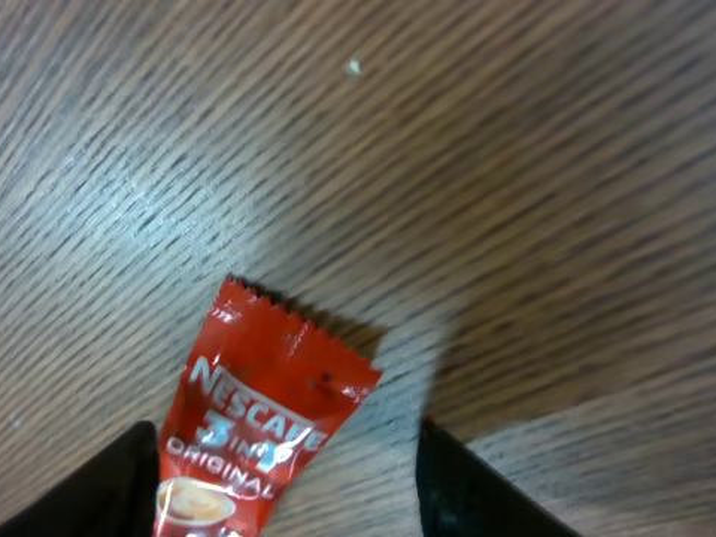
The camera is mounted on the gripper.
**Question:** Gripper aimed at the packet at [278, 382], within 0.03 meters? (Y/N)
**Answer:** Y

